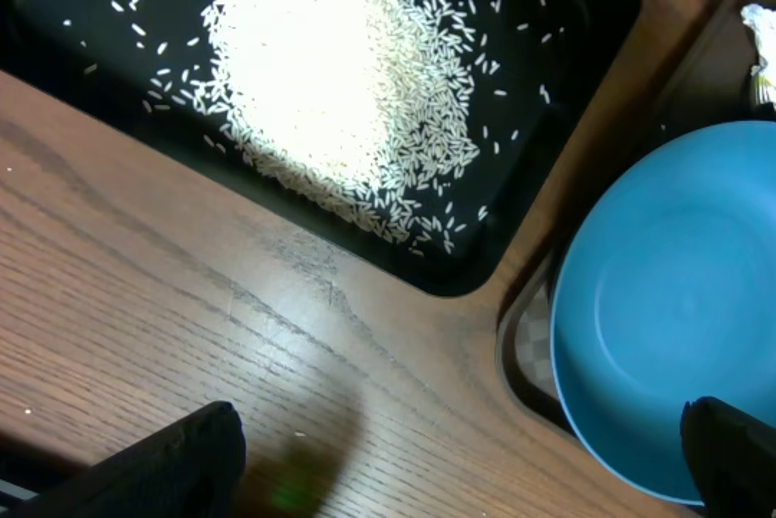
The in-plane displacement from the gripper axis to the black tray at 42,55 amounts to 200 mm to the left and 63 mm up.
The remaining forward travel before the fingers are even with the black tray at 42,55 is 171 mm.
